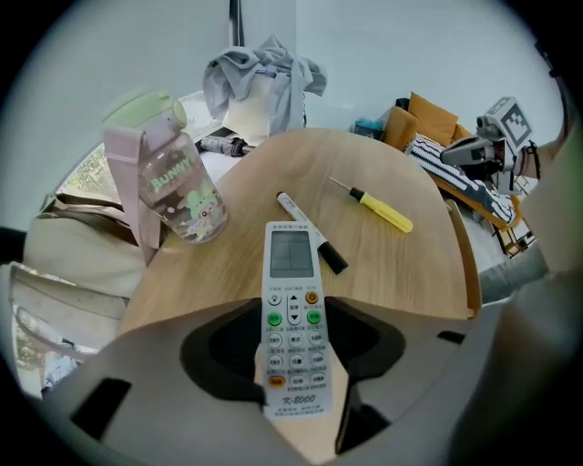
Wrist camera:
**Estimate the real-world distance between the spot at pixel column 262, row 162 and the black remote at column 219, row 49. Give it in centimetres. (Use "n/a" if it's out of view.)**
n/a

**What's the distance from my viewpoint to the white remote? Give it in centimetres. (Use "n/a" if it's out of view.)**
6.9

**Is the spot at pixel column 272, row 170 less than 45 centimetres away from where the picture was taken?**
yes

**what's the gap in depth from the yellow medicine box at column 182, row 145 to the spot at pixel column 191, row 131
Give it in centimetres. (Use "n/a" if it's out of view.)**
n/a

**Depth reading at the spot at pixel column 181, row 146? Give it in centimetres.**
9.0

